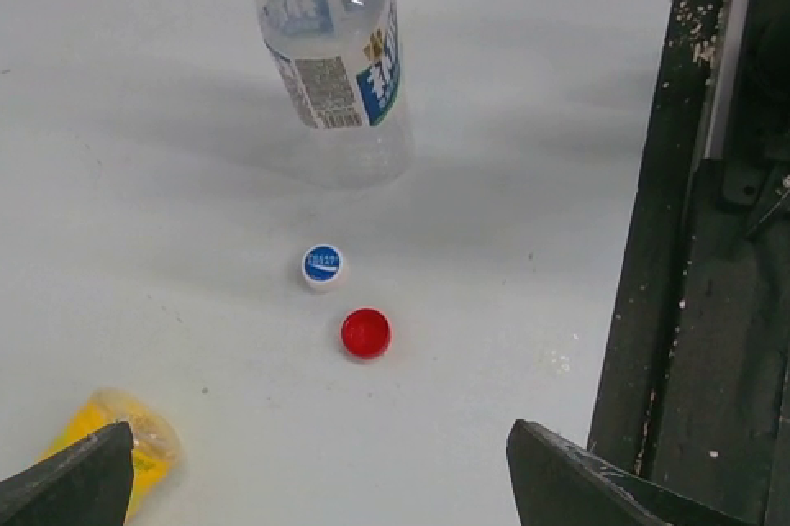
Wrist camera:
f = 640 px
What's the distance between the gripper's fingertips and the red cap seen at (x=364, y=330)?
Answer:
27.3 centimetres.
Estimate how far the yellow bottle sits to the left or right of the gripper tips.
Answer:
Left: 10.5 centimetres.
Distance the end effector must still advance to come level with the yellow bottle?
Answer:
13.2 centimetres.
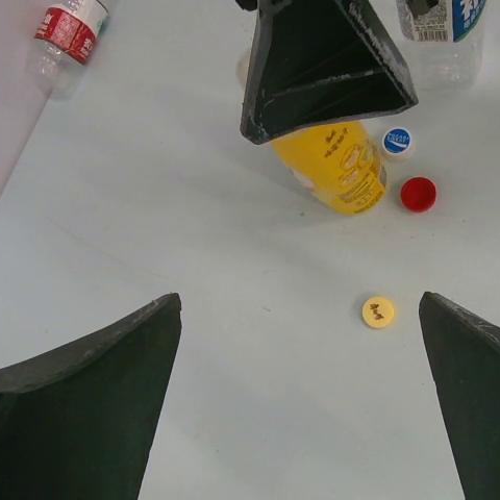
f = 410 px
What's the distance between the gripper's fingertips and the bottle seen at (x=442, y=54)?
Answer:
29.3 centimetres.
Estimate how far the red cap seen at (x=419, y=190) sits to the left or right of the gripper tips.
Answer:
Right: 10.9 centimetres.
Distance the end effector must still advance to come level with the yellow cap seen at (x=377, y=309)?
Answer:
11.6 centimetres.
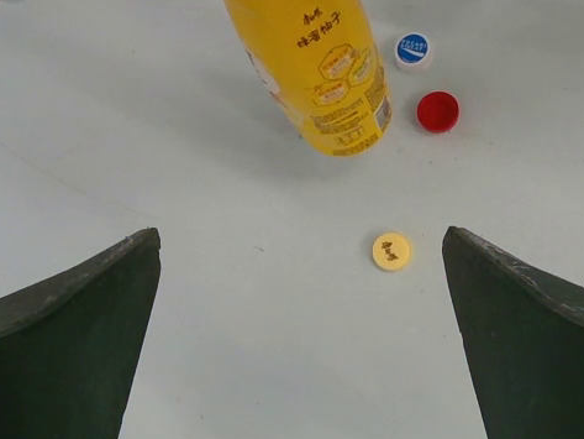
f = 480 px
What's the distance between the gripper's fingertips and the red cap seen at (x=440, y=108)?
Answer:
26.8 centimetres.
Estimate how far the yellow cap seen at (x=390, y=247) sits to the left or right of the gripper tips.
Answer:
Right: 6.7 centimetres.
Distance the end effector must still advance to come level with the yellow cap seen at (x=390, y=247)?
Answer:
11.7 centimetres.
